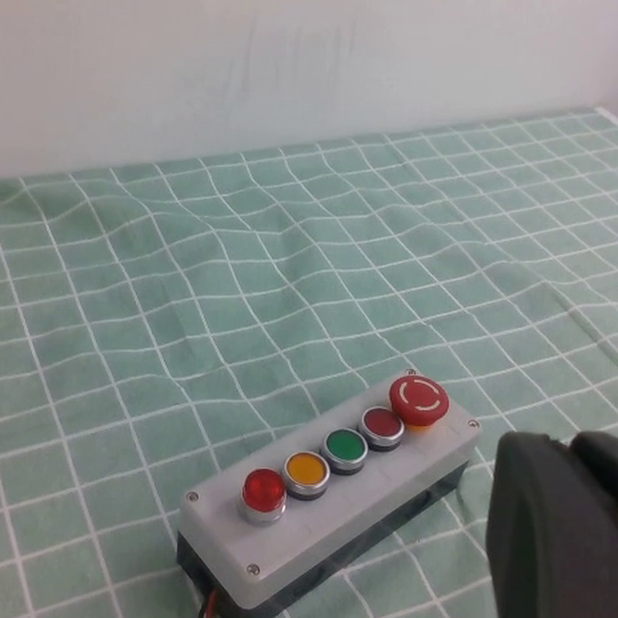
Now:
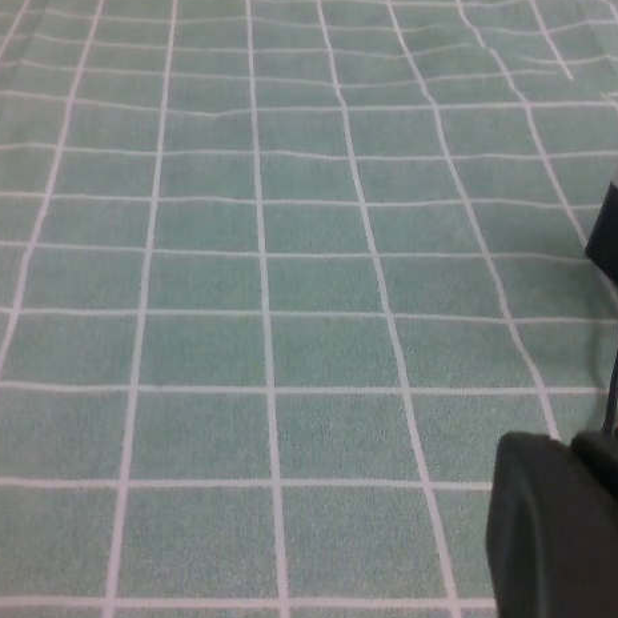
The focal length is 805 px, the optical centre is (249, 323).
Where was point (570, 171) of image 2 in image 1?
[164, 477]
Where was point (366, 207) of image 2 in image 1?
[22, 562]
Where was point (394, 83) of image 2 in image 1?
[31, 411]
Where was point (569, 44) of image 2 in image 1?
[160, 326]
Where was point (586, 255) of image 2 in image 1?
[177, 562]
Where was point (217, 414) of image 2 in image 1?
out of view
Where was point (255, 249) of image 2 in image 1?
out of view
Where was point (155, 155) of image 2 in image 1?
out of view
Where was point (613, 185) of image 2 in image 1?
[179, 532]
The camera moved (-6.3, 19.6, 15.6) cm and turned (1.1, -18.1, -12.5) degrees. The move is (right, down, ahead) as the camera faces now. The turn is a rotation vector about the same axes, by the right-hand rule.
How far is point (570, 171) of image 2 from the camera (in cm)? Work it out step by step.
Same point in image 1: (164, 477)
Lens distortion: small
With the camera's turn undone = (164, 477) rotated by (-1.1, 18.1, 12.5) degrees = (385, 500)
Disparity in y = 500 - 171 = 329 px
Pixels from centre = 500 - 323 = 177 px
Depth = (focal length * move down - pixels from centre * move ahead) / disparity = (805 * 19.6 - 177 * 15.6) / 329 = (15778 - 2761.2) / 329 = 13016.8 / 329 = 39.6 cm
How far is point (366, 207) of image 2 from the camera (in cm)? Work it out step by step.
Same point in image 1: (22, 562)
Lens distortion: small
With the camera's turn undone = (22, 562) rotated by (-1.1, 18.1, 12.5) degrees = (234, 542)
Disparity in y = 542 - 207 = 335 px
Pixels from centre = 542 - 323 = 219 px
Depth = (focal length * move down - pixels from centre * move ahead) / disparity = (805 * 19.6 - 219 * 15.6) / 335 = (15778 - 3416.4) / 335 = 12361.6 / 335 = 36.9 cm
